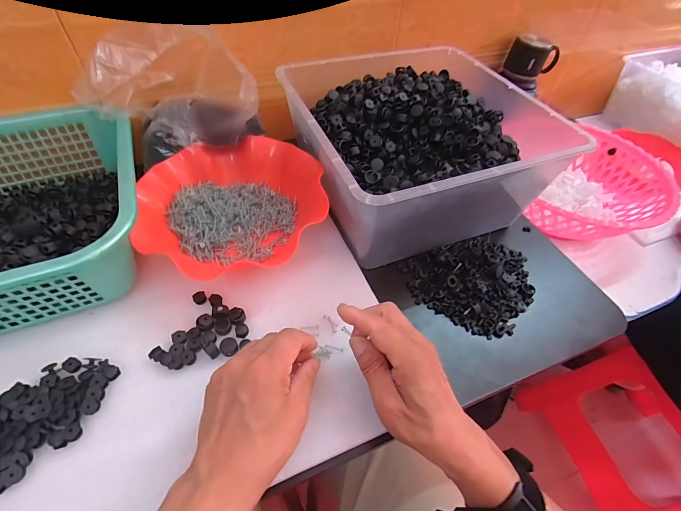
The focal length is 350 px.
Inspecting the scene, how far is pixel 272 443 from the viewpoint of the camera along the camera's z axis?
23.7 centimetres

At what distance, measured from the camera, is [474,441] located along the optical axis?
0.910 ft

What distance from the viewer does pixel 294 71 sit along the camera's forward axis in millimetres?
478

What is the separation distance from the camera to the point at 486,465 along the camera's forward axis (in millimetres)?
270

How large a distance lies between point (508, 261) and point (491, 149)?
0.469 feet

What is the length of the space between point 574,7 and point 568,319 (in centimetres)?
63.9

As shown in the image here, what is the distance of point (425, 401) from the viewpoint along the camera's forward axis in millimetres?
263

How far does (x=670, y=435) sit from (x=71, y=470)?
4.535 ft

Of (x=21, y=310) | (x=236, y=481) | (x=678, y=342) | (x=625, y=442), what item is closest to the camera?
(x=236, y=481)

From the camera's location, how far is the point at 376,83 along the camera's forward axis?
0.49m

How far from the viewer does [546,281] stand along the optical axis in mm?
430

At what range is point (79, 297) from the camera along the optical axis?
0.35 metres

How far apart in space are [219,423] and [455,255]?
12.81 inches

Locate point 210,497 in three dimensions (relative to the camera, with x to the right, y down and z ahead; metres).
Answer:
(-0.083, 0.155, 0.221)

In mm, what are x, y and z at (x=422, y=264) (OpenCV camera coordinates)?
(103, 11, 437)

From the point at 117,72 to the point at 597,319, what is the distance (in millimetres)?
654

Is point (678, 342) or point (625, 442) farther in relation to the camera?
point (625, 442)

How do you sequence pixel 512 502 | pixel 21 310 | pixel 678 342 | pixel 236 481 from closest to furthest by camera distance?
pixel 236 481 → pixel 512 502 → pixel 21 310 → pixel 678 342

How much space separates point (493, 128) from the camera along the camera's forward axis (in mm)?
483

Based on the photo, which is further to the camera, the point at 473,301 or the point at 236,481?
the point at 473,301

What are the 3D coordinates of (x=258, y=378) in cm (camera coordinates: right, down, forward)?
(-5.8, 8.7, 24.6)

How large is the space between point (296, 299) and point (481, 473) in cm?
23.2

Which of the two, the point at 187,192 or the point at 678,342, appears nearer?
the point at 187,192
